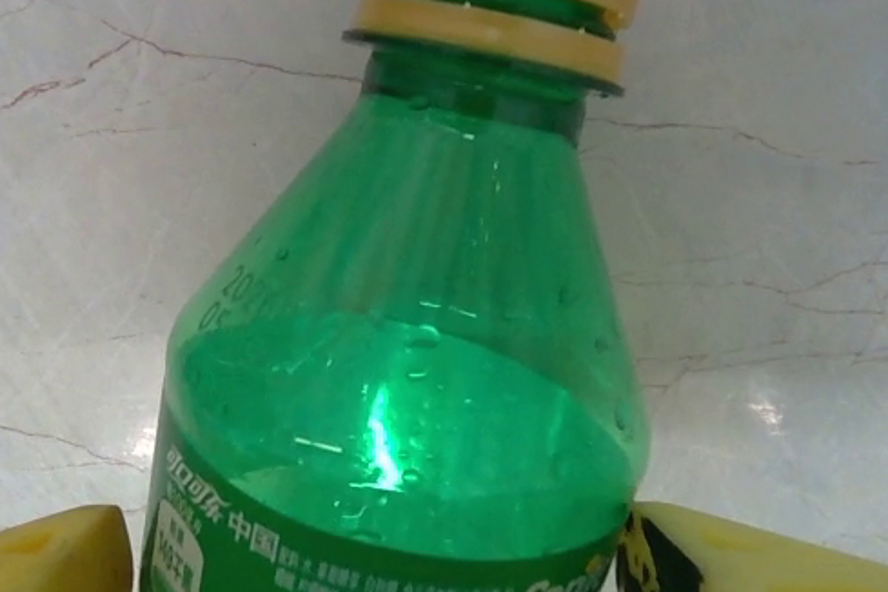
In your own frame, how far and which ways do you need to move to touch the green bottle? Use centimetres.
0.3cm to the right, 2.7cm up and 1.3cm back
